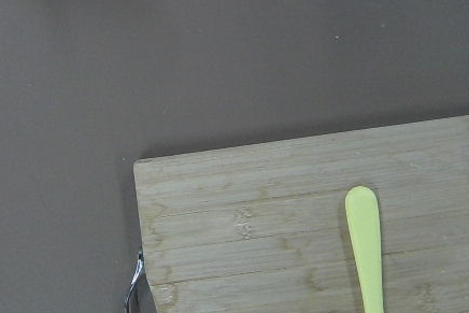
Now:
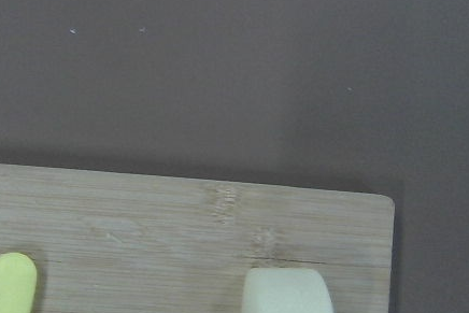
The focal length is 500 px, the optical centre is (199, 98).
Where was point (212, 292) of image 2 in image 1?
out of view
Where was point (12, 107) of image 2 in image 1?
[314, 97]
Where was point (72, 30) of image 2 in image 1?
[334, 37]
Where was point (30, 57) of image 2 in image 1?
[317, 61]
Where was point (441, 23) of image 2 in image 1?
out of view
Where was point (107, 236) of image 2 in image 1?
[410, 165]
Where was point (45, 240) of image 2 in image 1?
[372, 176]
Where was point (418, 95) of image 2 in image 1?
out of view
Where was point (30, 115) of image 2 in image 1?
[328, 100]
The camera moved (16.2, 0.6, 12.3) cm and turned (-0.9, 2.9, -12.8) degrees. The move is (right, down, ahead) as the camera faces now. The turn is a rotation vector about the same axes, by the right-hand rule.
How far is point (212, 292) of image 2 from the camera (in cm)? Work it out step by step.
Same point in image 1: out of view, so can't triangulate
Depth by eye ≈ 24.0 cm
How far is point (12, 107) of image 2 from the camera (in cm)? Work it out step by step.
Same point in image 1: (314, 97)
Lens distortion: small
Corrected for the turn = (314, 97) rotated by (0.9, -2.9, 12.8) degrees = (286, 112)
Shift in x = 286 - 12 = 274 px
Pixels from centre = 286 - 199 = 87 px
Depth = (focal length × move right - pixels from centre × move ahead) / shift = (500 × 16.2 - 87 × 12.3) / 274 = (8100 - 1070.1) / 274 = 7029.9 / 274 = 25.7 cm
